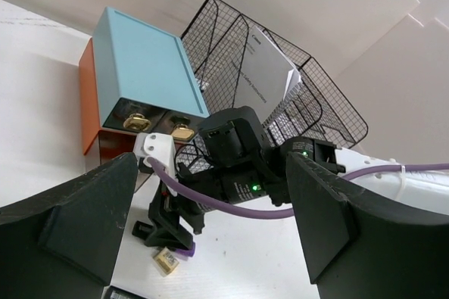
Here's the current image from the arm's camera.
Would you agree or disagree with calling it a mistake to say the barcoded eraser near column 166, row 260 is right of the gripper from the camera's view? Agree
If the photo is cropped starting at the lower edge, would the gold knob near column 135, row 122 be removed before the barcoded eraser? No
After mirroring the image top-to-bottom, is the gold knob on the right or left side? Left
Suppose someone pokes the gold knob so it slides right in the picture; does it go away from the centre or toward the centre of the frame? Toward the centre
